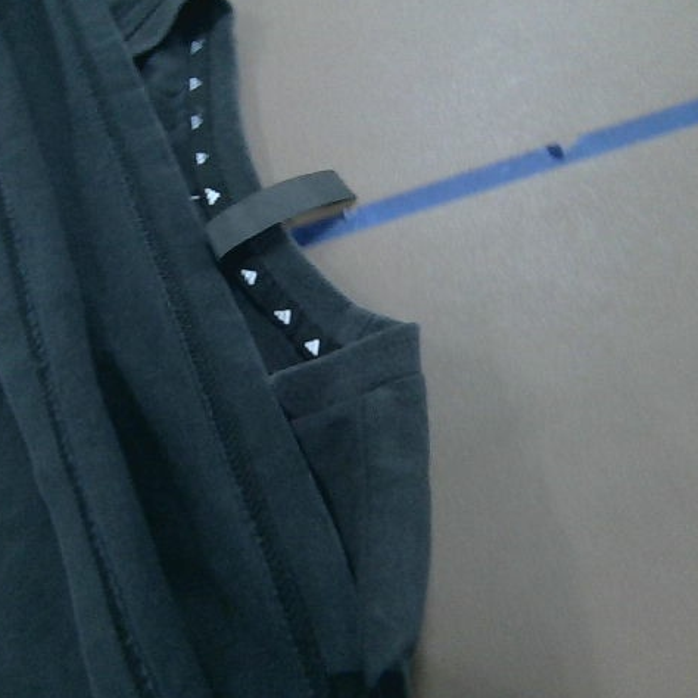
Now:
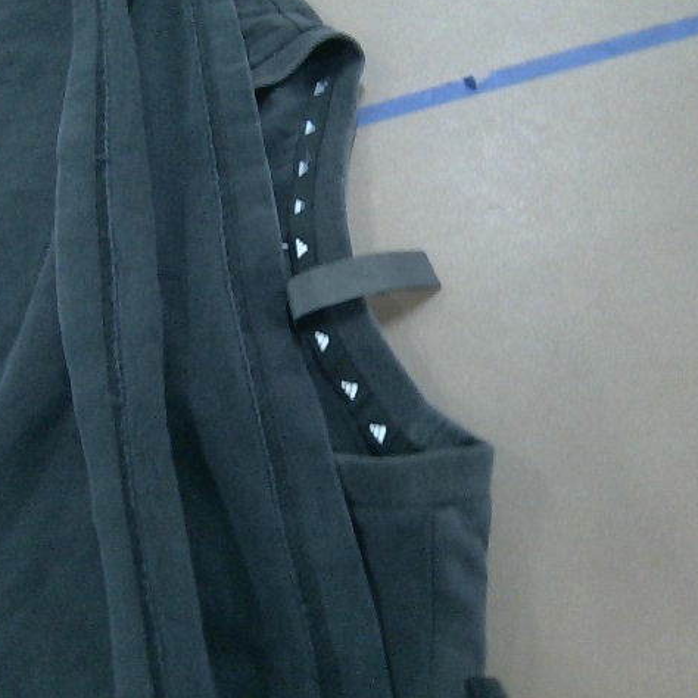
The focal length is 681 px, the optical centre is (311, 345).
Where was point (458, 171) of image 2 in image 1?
[554, 261]
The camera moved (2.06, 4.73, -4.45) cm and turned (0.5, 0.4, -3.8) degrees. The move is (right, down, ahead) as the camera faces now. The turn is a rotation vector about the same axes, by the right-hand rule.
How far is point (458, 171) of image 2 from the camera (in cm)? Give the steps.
In image 1: (554, 261)
Lens distortion: small
Without the rotation = (554, 261) rotated by (-0.5, -0.4, 3.8) degrees = (553, 283)
Disparity in y = 283 - 171 = 112 px
Pixels from centre = 283 - 345 = -62 px
Depth = (focal length · move down - pixels from centre · move ahead) / disparity = (681 · 4.73 - (-62) · (-4.45)) / 112 = (3221.13 - 275.9) / 112 = 2945.23 / 112 = 26.3 cm
